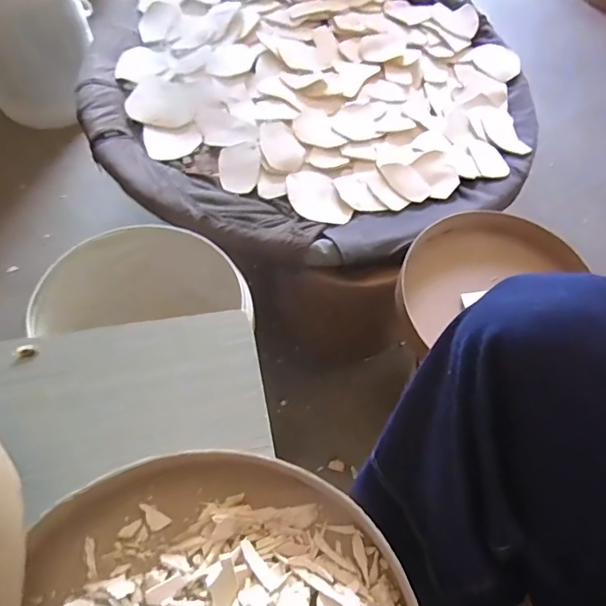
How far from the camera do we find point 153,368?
471 millimetres

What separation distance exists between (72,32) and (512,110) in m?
0.940

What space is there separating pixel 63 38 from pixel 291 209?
688mm

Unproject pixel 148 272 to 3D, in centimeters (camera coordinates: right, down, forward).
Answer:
(-24.9, -4.4, 84.8)

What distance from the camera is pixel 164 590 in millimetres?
339

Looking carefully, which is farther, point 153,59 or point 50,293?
point 153,59

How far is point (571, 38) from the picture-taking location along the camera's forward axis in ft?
4.871

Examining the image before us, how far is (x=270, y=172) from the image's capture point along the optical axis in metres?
0.857

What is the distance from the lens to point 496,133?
927 mm

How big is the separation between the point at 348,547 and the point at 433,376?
161 mm

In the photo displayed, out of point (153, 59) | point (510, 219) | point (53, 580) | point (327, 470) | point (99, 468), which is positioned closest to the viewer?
point (53, 580)

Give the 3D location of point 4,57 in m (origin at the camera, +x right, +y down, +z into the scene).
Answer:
(-0.597, -0.487, 1.134)

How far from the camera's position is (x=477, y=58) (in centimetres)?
103.8

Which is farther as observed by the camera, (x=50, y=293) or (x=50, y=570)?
(x=50, y=293)

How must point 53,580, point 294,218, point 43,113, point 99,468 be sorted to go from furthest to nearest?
point 43,113
point 294,218
point 99,468
point 53,580

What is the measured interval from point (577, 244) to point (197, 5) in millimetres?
1037

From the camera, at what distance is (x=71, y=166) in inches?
48.41

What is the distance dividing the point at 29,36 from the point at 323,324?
792 mm

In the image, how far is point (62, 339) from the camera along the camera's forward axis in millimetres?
466

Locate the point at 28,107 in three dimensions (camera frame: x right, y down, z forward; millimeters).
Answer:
(-619, -436, 1259)

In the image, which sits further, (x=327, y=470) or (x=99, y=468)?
(x=327, y=470)

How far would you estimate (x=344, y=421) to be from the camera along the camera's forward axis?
100.9 centimetres

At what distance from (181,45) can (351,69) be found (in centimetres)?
33.4
